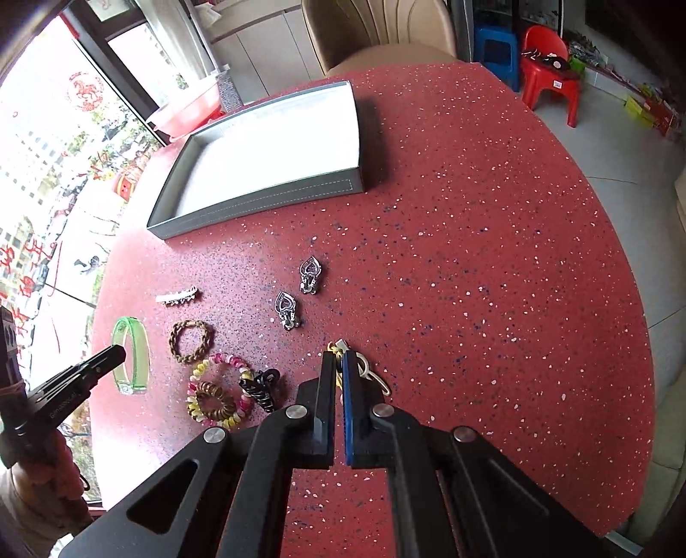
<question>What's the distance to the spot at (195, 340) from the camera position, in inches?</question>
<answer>9.5 in</answer>
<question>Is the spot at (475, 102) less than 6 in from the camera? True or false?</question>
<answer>False</answer>
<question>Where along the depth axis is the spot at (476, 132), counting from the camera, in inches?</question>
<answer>9.8 in</answer>
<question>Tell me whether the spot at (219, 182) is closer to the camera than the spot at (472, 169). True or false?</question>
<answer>False</answer>
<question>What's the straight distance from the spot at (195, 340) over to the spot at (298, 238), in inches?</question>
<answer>5.9 in</answer>
